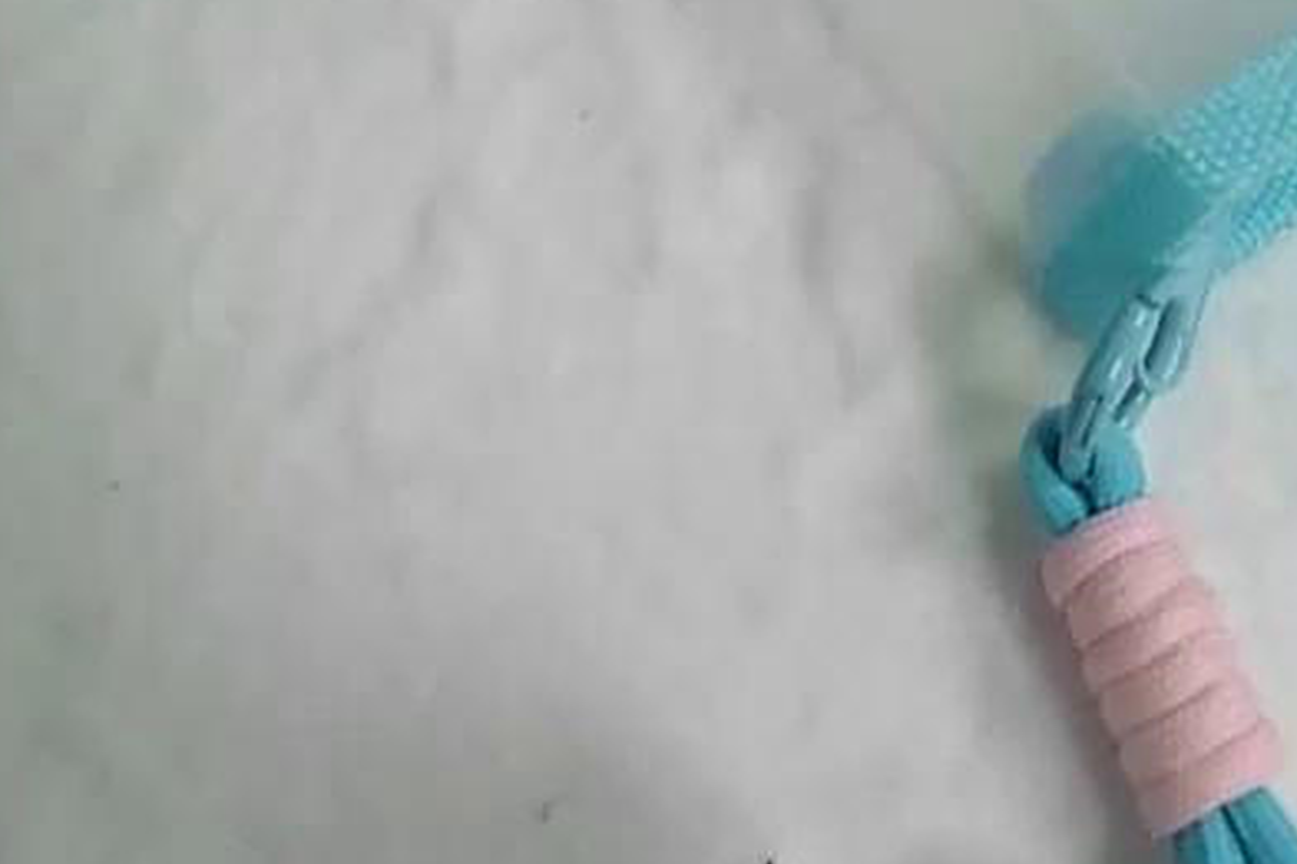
Q: How wide is the pink coil, so I know how far to open the claw? Tell me briefly.
A: Approximately 0.6 in.
Q: how long the pink coil in real life
Tell me briefly.
A: around 1.3 in
Q: Find the depth of the pink coil. Answer in a sentence.
A: I'd say 6.2 in.
